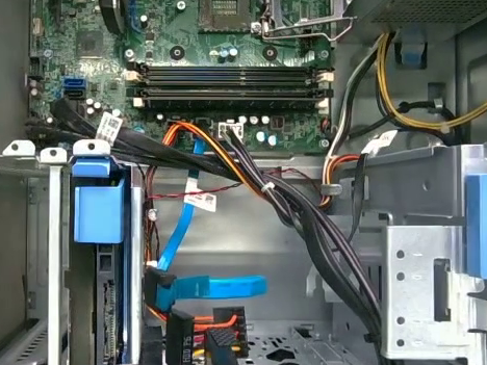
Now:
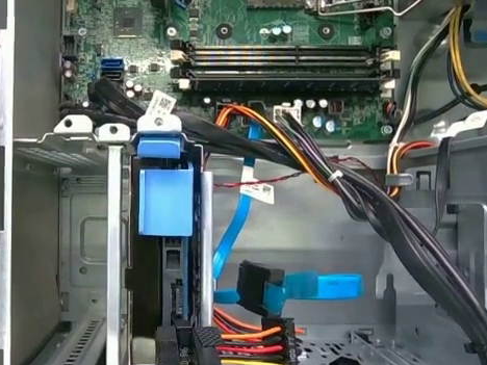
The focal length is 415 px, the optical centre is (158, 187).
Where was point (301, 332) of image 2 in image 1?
[249, 327]
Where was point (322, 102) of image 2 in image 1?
[264, 118]
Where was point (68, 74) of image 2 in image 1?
[34, 92]
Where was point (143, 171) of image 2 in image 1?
[78, 188]
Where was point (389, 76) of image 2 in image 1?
[323, 96]
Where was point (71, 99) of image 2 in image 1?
[37, 115]
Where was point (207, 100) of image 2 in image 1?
[160, 116]
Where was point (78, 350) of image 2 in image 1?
[36, 343]
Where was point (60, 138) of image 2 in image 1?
[11, 159]
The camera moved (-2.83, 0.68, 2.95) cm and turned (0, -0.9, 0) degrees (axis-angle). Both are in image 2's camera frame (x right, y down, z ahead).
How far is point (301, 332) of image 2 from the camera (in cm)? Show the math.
In image 1: (249, 327)
Lens distortion: small
Without the rotation = (249, 327) rotated by (0, 0.9, 0) degrees = (256, 328)
Disparity in x = 256 - 301 = -45 px
Pixels from centre = 256 - 158 = 98 px
Depth = (focal length * move right - pixels from centre * move ahead) / disparity = (415 * (-2.83) - 98 * 2.95) / (-45) = (-1174.45 - 289.1) / (-45) = -1463.55 / (-45) = 32.5 cm
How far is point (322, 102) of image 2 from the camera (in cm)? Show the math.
In image 1: (264, 118)
Lens distortion: small
Without the rotation = (264, 118) rotated by (0, 0.9, 0) degrees = (271, 118)
Disparity in x = 271 - 322 = -51 px
Pixels from centre = 271 - 158 = 113 px
Depth = (focal length * move right - pixels from centre * move ahead) / disparity = (415 * (-2.83) - 113 * 2.95) / (-51) = (-1174.45 - 333.35) / (-51) = -1507.8 / (-51) = 29.6 cm
